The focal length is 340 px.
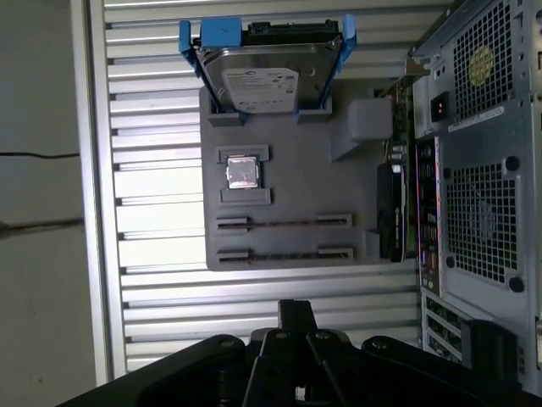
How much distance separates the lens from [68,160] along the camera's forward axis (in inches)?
45.43

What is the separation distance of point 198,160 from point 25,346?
1261mm

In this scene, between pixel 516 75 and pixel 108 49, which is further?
pixel 108 49

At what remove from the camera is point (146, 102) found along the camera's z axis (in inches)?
14.72

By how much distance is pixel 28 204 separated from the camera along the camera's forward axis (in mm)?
1150

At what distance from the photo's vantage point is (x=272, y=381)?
82 millimetres

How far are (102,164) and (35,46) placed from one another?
3.804 feet

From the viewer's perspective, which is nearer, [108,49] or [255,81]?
[255,81]

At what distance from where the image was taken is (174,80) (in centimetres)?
37.4

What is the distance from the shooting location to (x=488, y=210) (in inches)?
9.93

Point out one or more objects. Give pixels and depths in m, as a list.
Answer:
- case (483, 153): 0.252 m
- drive (262, 80): 0.271 m
- chip (244, 171): 0.356 m
- ram (284, 224): 0.366 m

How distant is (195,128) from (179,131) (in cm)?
1.8

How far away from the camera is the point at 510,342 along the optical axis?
22.5cm

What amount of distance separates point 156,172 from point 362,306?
0.278m

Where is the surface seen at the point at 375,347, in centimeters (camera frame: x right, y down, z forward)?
(3.3, 4.5, 10.7)

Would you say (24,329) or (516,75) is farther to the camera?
(24,329)

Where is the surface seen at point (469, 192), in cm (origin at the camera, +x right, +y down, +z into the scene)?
(16.5, -1.3, 27.7)

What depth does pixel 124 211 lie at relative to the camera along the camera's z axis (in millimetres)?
375
